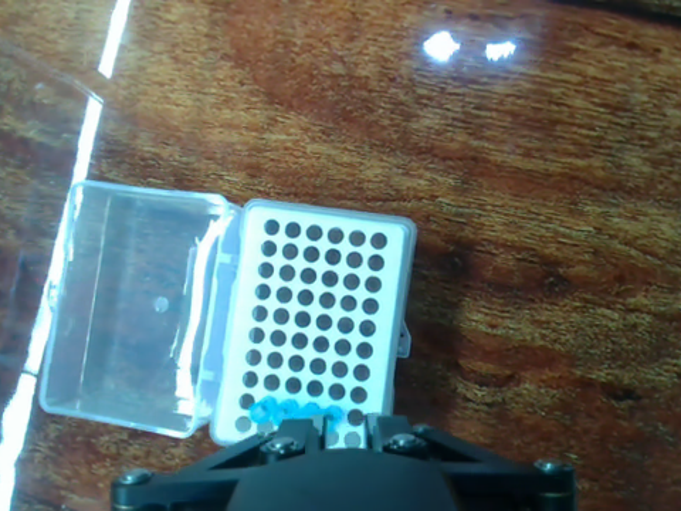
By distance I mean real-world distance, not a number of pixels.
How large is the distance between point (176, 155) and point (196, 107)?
30mm

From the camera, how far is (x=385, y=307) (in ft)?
0.993

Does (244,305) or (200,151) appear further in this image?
(200,151)

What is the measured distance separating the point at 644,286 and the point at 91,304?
309 millimetres

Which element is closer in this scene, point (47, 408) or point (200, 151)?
point (47, 408)

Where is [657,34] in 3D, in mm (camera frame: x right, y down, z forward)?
(178, -124, 357)

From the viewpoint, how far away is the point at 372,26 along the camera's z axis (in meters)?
0.368

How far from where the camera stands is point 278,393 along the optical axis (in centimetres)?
30.4

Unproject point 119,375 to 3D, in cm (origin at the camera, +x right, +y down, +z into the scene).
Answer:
(-12.4, 6.7, 36.4)

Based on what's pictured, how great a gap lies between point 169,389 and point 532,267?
0.704 feet

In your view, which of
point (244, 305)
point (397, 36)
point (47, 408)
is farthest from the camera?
point (397, 36)

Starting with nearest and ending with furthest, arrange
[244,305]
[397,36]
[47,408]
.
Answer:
1. [244,305]
2. [47,408]
3. [397,36]

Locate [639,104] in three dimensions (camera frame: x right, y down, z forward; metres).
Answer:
(0.167, -0.085, 0.356)

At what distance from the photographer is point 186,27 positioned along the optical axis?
14.79 inches

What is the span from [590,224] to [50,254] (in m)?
0.307

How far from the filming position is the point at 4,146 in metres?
0.379

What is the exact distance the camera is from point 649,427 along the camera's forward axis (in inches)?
13.69

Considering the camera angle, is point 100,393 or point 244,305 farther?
point 100,393

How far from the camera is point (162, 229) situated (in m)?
0.369

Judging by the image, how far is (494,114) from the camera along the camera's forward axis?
0.361 metres

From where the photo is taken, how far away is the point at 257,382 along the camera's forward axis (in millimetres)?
305

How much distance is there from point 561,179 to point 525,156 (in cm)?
2.3

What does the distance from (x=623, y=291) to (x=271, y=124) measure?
0.219 m
